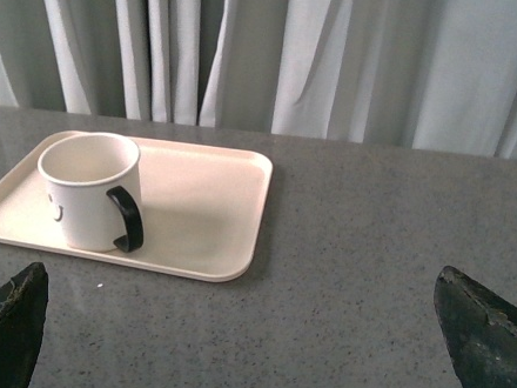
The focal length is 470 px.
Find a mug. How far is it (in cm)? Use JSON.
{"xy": [89, 171], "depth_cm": 49.2}
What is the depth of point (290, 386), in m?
0.338
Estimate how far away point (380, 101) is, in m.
0.616
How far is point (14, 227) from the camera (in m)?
0.493
